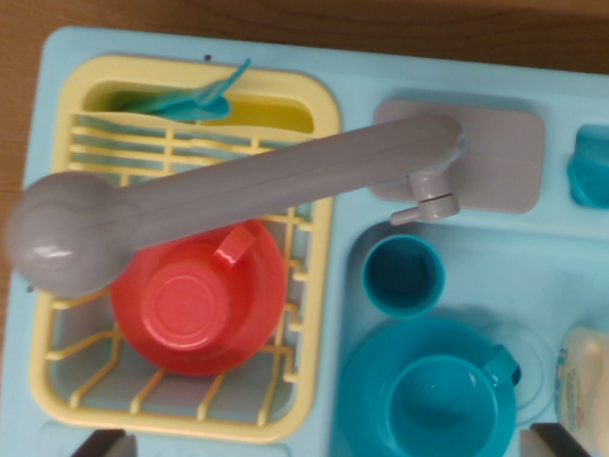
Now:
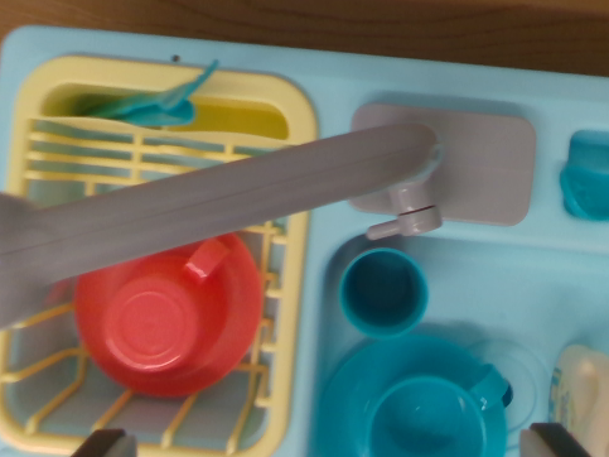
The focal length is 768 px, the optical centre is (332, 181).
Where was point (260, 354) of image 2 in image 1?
[284, 336]
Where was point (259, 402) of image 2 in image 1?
[286, 377]
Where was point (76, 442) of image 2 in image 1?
[116, 415]
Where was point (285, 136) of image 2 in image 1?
[310, 130]
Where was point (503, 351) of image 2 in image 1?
[512, 333]
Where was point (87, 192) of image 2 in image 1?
[122, 183]
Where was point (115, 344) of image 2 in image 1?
[151, 324]
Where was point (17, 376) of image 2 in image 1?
[59, 355]
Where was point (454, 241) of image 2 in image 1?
[468, 229]
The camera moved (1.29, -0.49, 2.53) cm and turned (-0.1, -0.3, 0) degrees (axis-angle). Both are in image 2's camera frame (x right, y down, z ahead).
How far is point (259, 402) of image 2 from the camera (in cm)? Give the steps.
Same point in image 1: (286, 377)
Lens distortion: small
With the camera's turn undone = (286, 377) rotated by (0.1, 0.3, 0) degrees = (290, 376)
Disparity in x = 290 − 259 = 31 px
Pixels from centre = 290 − 332 = -42 px
Depth = (focal length × move right − pixels from centre × move ahead) ÷ disparity = (768 × 1.29 − (-42) × 2.53) ÷ 31 = (990.72 − (-106.26)) ÷ 31 = 1096.98 ÷ 31 = 35.4 cm
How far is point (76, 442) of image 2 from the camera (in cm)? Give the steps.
Same point in image 1: (116, 415)
Lens distortion: small
With the camera's turn undone = (116, 415) rotated by (0.1, 0.3, 0) degrees = (120, 413)
Disparity in x = 120 − 76 = 44 px
Pixels from centre = 120 − 332 = -212 px
Depth = (focal length × move right − pixels from centre × move ahead) ÷ disparity = (768 × 1.29 − (-212) × 2.53) ÷ 44 = (990.72 − (-536.36)) ÷ 44 = 1527.08 ÷ 44 = 34.7 cm
